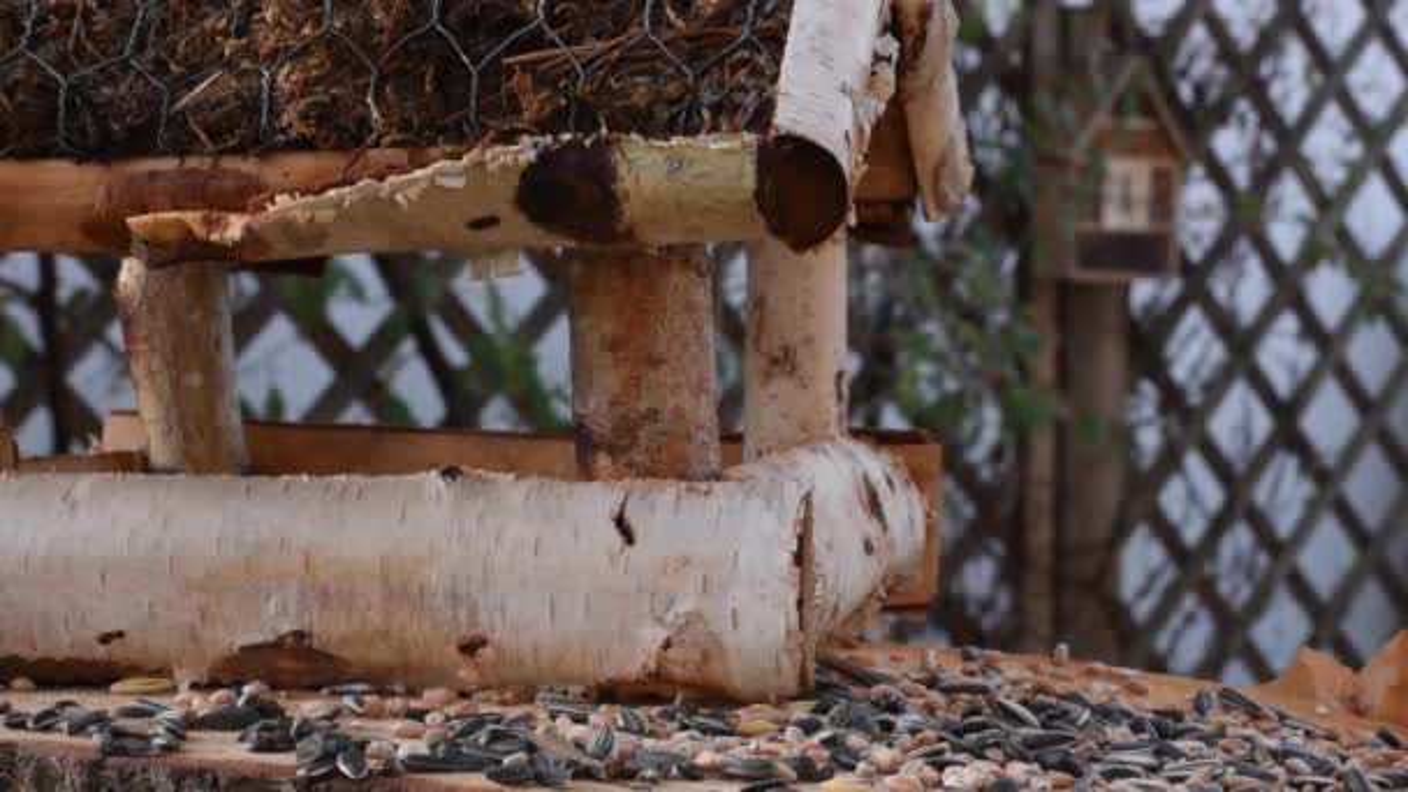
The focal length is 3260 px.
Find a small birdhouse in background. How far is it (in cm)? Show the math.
Pixel: (1115, 184)
Edge pixels: (1098, 281), (1135, 59)
Span in pixels = sqrt((1135 - 1098)**2 + (281 - 59)**2) = 225 px
True span ~ 24.5 cm
Distance = focal length * true span / span in pixels = 3260 * 24.5 / 225 = 355.0 cm
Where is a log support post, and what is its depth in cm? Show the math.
Pixel: (1094, 466)
Edge pixels: (1084, 656), (1098, 286)
Span in pixels = sqrt((1098 - 1084)**2 + (656 - 286)**2) = 370 px
True span ~ 41.9 cm
Distance = focal length * true span / span in pixels = 3260 * 41.9 / 370 = 369.2 cm
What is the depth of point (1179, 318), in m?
3.73
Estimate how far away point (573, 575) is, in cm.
226.1
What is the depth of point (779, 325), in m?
2.55
